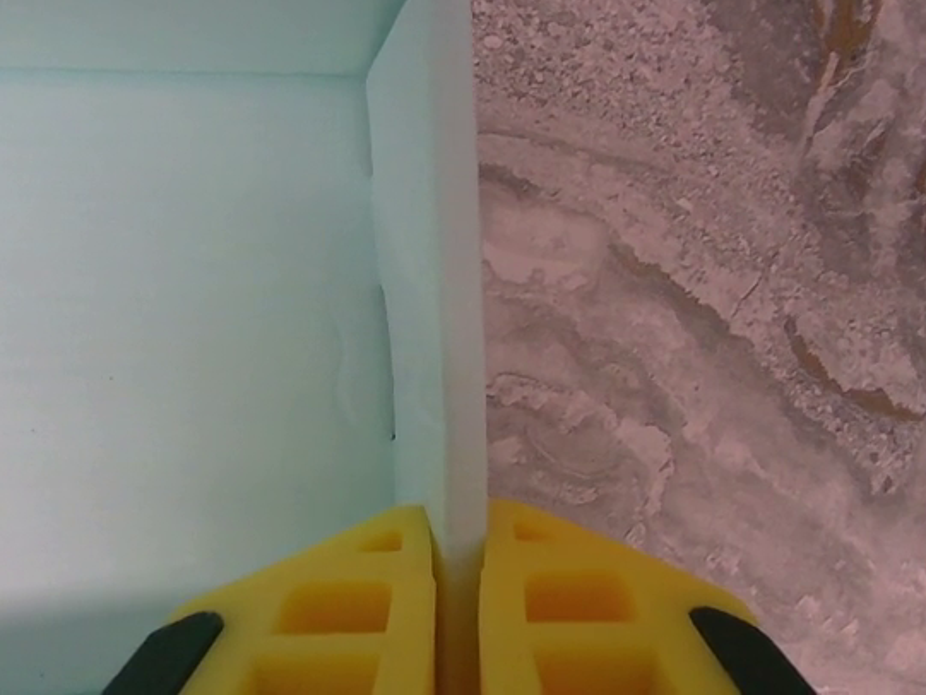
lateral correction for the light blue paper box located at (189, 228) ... Left
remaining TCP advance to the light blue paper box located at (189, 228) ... 0.03 m
